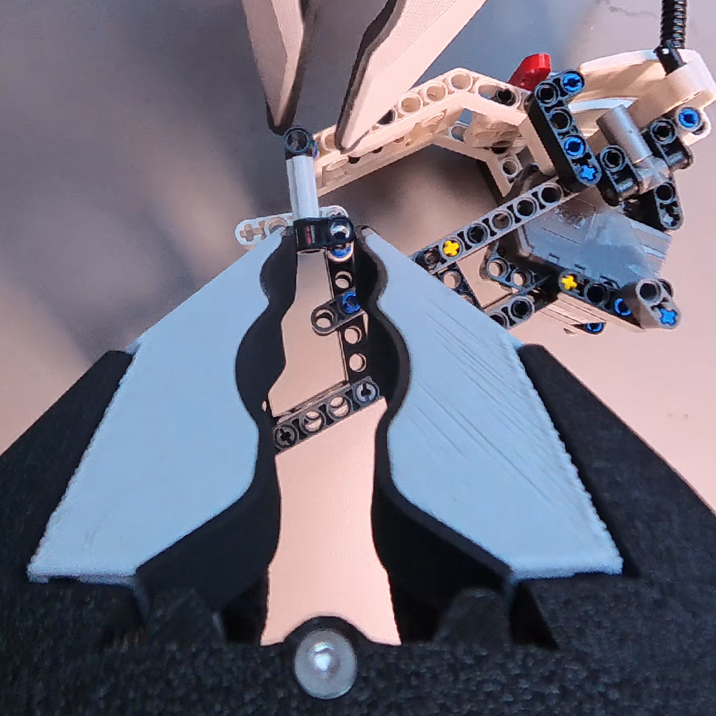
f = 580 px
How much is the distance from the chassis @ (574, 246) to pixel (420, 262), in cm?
4.6 cm.

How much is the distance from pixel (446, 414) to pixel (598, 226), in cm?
10.9 cm.

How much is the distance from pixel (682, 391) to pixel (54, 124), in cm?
27.0 cm.

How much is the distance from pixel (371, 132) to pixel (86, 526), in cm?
12.2 cm.

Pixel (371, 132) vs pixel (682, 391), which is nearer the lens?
Pixel (371, 132).

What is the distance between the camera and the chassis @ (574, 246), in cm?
16.6 cm.

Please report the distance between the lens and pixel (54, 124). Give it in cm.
17.7 cm.

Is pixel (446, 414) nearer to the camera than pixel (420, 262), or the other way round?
Pixel (446, 414).

